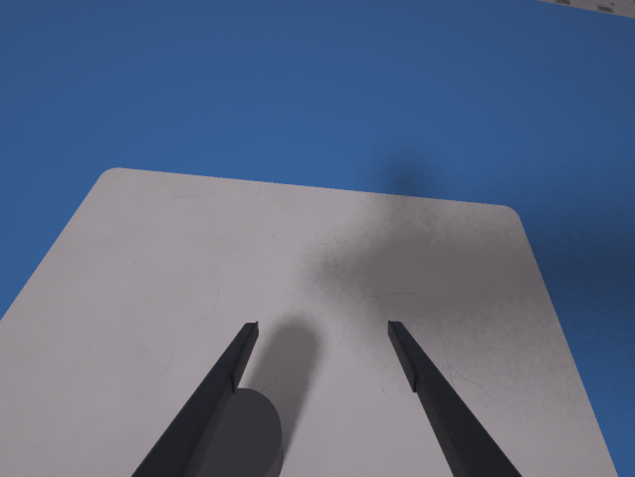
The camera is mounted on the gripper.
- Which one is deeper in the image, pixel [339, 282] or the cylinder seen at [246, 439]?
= pixel [339, 282]
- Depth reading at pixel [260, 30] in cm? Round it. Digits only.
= 50
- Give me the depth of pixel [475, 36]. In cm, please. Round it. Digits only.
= 53
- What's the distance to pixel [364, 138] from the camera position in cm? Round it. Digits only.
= 35
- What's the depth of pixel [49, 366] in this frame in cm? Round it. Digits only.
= 20
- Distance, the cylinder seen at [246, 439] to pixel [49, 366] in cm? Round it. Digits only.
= 14
